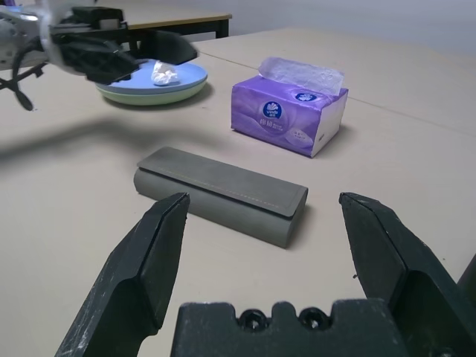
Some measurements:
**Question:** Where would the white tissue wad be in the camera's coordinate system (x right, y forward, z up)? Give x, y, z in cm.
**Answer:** 10.4, 34.6, 11.5

